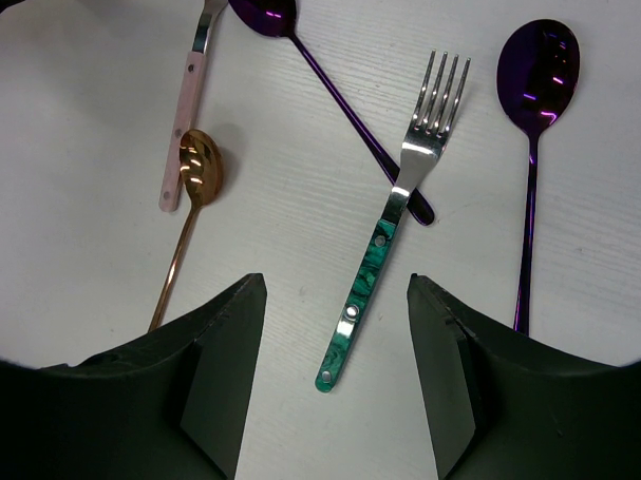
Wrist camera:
Q1. Looking across the image horizontally, which side of the gripper fingers is the teal-handled fork at (426, 139) on?
(A) right
(B) left
A1. (A) right

Q2. Which direction, right or left, gets the copper spoon at (203, 171) over to the thin dark purple handle at (418, 206)?
(A) right
(B) left
A2. (A) right

